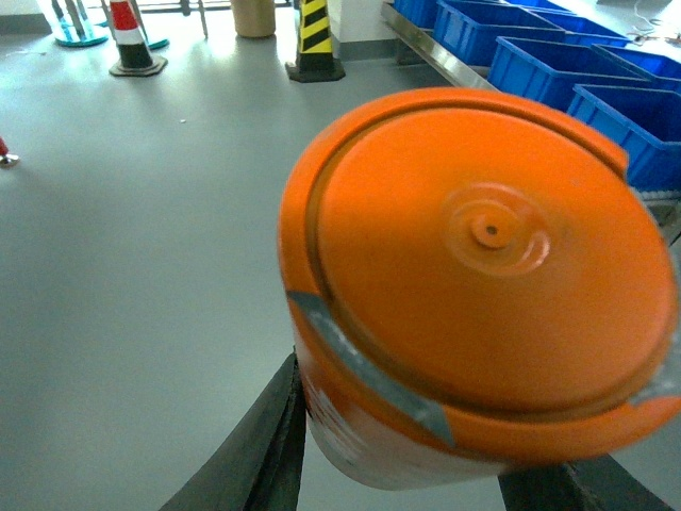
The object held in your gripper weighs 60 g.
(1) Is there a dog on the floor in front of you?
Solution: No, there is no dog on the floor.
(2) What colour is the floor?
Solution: The floor is grey.
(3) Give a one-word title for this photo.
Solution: Gripping
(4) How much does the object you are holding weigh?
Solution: The object I am holding weighs 60 g.
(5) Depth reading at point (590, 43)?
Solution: 1939 mm
